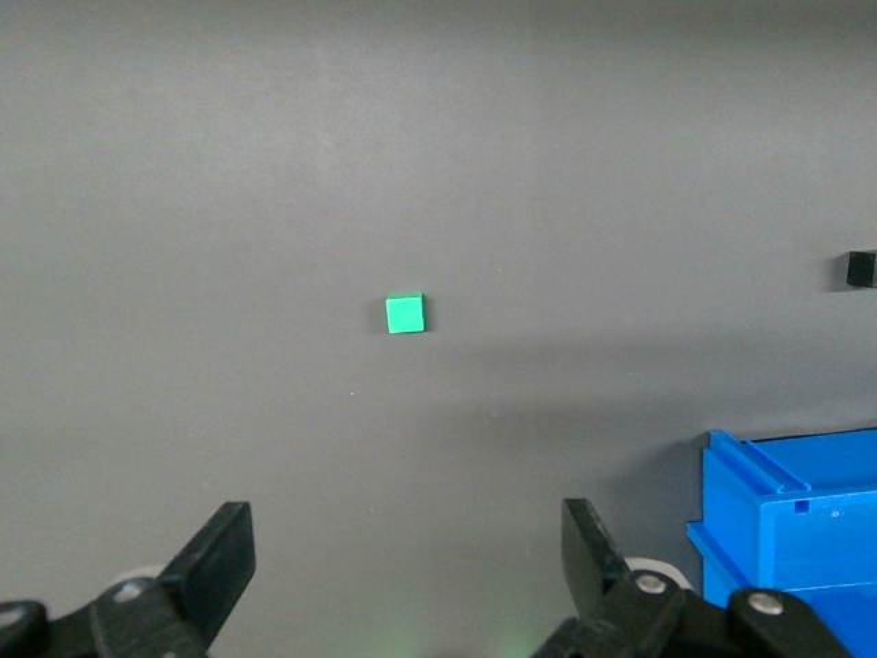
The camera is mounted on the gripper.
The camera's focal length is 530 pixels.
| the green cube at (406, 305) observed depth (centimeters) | 53.9 |
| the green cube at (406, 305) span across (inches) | 1.5 |
